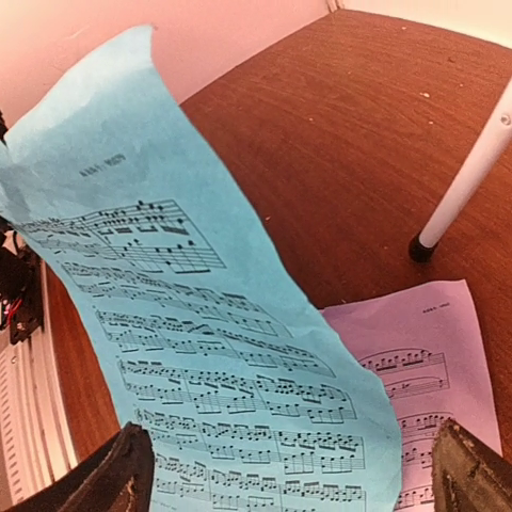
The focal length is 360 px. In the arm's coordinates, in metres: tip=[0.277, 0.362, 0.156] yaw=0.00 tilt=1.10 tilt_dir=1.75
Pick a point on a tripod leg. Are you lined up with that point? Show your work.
Tripod leg: pixel (493, 139)
Where the gripper would land if lowered straight down: (360, 468)
Gap right in the image ≈ 0.095 m
Gap up in the image ≈ 0.108 m
Image right, in the arm's axes = (cos(yaw), sin(yaw)) = (cos(0.00), sin(0.00)) = (1.000, 0.000)
Image up, in the arm's axes = (-sin(yaw), cos(yaw)) = (0.000, 1.000)
Move = gap right × image right + gap up × image up = 0.095 × (1.000, 0.000) + 0.108 × (0.000, 1.000) = (0.095, 0.108) m
New position = tip + move = (0.277, 0.362) + (0.095, 0.108) = (0.372, 0.470) m
Length of the move = √(0.095² + 0.108²) = 0.144 m
Lined up (within 0.02 m)? 0.144 ≥ 0.02, so no
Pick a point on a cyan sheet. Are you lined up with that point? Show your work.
Cyan sheet: pixel (205, 341)
Where the gripper would land if lowered straight down: (360, 468)
Gap right in the image ≈ -0.074 m
Gap up in the image ≈ 0.071 m
Image right, in the arm's axes = (cos(yaw), sin(yaw)) = (cos(0.00), sin(0.00)) = (1.000, 0.000)
Image up, in the arm's axes = (-sin(yaw), cos(yaw)) = (0.000, 1.000)
Move = gap right × image right + gap up × image up = -0.074 × (1.000, 0.000) + 0.071 × (0.000, 1.000) = (-0.074, 0.071) m
New position = tip + move = (0.277, 0.362) + (-0.074, 0.071) = (0.203, 0.433) m
Length of the move = √((-0.074)² + 0.071²) = 0.103 m
Lined up (within 0.02 m)? 0.103 ≥ 0.02, so no
